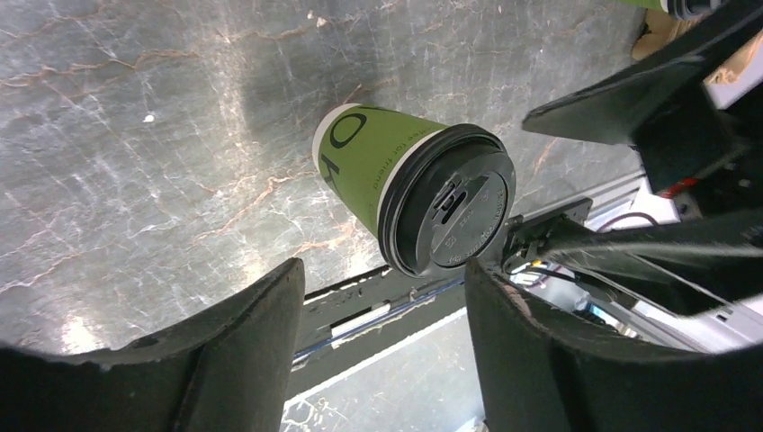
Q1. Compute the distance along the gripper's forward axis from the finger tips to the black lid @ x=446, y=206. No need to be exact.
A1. 5 cm.

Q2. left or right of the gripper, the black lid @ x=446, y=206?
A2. Right.

